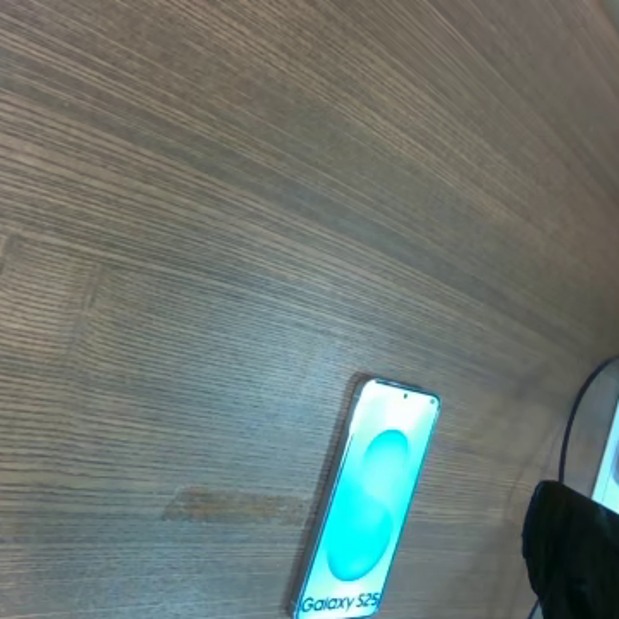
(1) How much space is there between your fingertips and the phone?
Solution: From the end effector fingertips to the phone it is 24.2 cm.
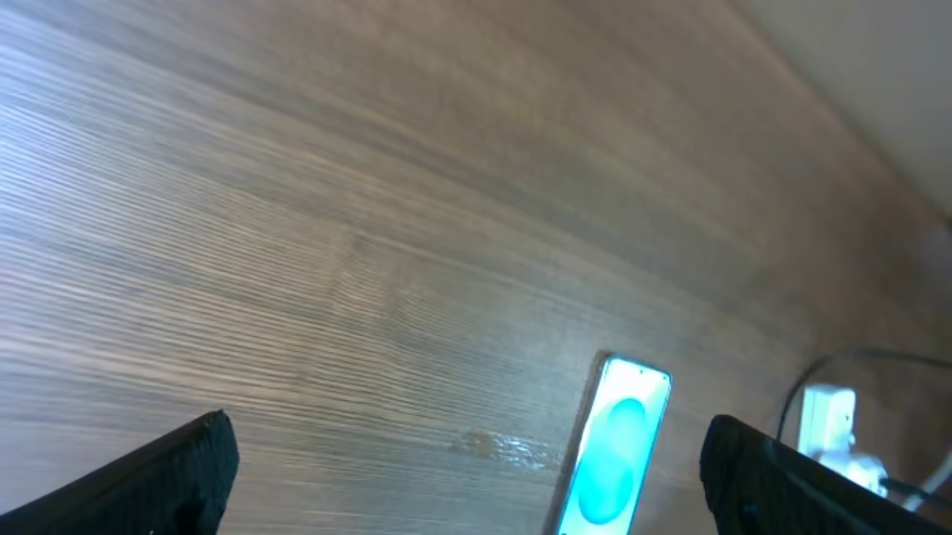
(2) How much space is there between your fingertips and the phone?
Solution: From the end effector fingertips to the phone it is 28.1 cm.
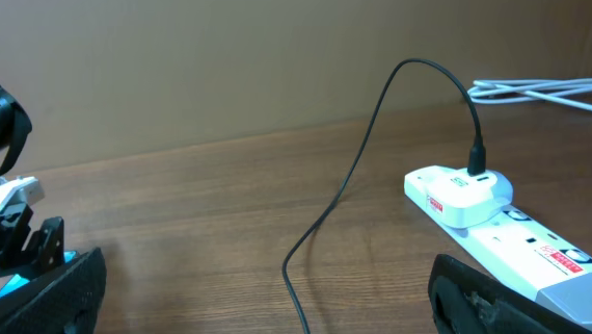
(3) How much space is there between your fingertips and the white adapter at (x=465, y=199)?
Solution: From the end effector fingertips to the white adapter at (x=465, y=199) it is 26.0 cm.
